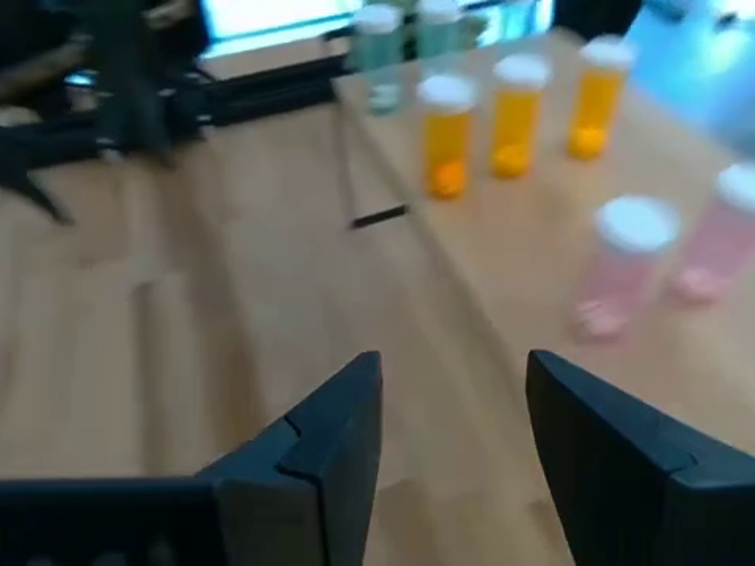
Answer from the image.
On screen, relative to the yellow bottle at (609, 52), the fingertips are lower.
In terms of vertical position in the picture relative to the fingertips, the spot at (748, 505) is further down.
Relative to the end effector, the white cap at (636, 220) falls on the right.
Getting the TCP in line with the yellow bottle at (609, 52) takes 0.092 metres right and 0.076 metres up.
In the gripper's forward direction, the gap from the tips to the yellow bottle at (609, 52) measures 0.198 metres.
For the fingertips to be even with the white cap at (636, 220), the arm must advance 0.083 metres.
